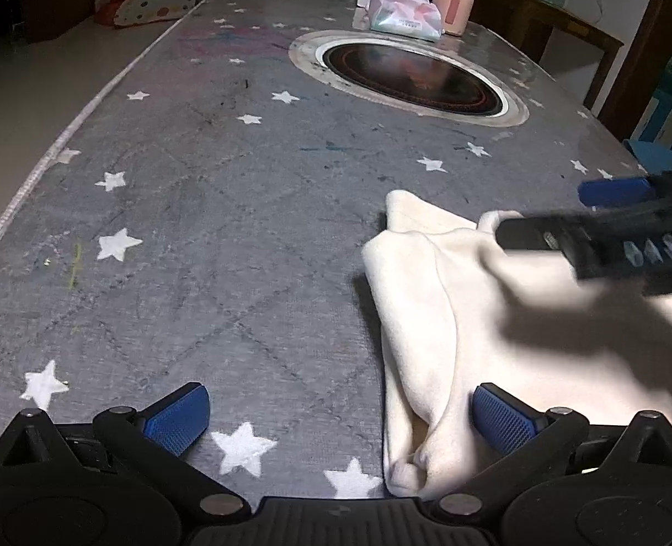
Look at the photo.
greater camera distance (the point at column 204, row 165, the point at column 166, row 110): point at column 166, row 110
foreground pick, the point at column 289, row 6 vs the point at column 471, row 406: point at column 471, row 406
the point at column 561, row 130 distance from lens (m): 0.45
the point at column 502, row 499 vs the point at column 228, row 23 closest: point at column 502, row 499
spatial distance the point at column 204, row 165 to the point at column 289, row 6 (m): 0.60
